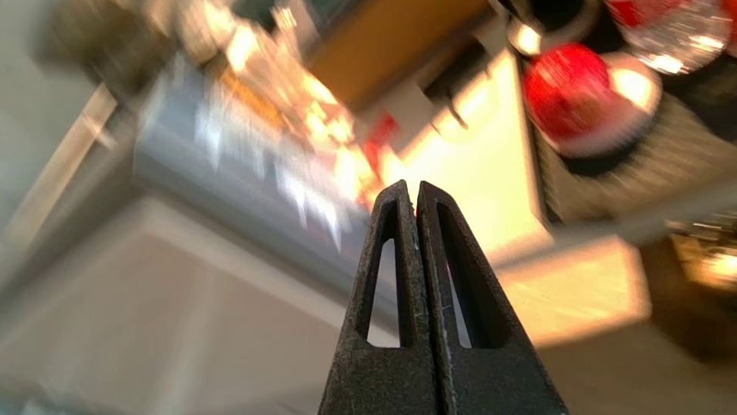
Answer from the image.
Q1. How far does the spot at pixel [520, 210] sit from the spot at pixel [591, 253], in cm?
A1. Roughly 8.7 cm.

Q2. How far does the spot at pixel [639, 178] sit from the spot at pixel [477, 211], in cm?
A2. Roughly 16.6 cm.

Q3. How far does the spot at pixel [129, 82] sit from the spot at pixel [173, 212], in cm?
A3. Roughly 149.0 cm.

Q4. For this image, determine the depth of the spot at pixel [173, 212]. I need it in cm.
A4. Roughly 31.5 cm.

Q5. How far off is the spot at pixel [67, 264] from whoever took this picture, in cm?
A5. Roughly 35.6 cm.

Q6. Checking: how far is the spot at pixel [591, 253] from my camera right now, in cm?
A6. Roughly 43.1 cm.

